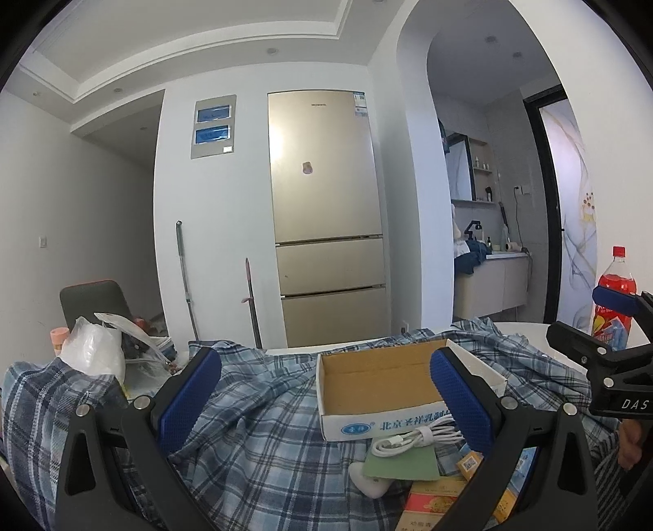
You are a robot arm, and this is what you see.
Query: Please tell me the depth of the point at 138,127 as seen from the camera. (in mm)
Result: About 1804 mm from the camera.
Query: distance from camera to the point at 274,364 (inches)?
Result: Approximately 17.8 in.
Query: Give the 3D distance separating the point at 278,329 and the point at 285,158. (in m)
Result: About 1.132 m, straight-line.
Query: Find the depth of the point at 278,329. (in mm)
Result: 1713 mm.
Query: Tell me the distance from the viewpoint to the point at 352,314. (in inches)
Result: It's 48.7 in away.
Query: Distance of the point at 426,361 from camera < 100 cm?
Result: Yep.
